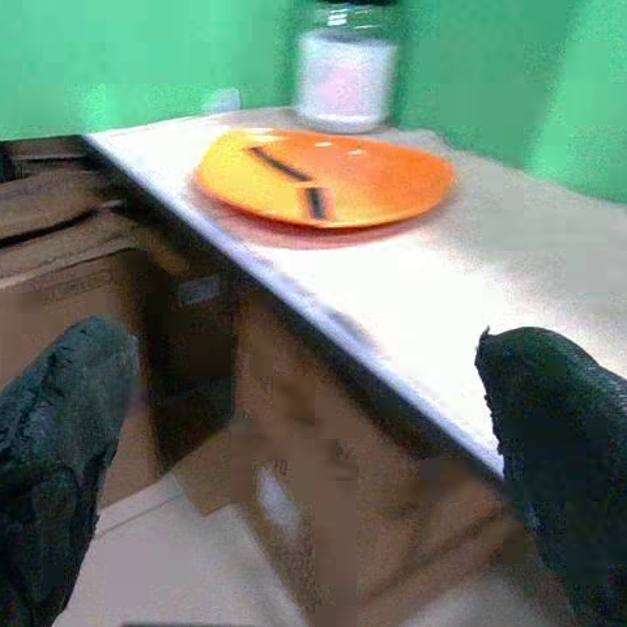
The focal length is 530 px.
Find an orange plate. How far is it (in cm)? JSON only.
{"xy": [312, 179], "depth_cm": 47.4}
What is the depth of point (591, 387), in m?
0.072
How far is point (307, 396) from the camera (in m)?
0.609
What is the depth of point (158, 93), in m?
0.593
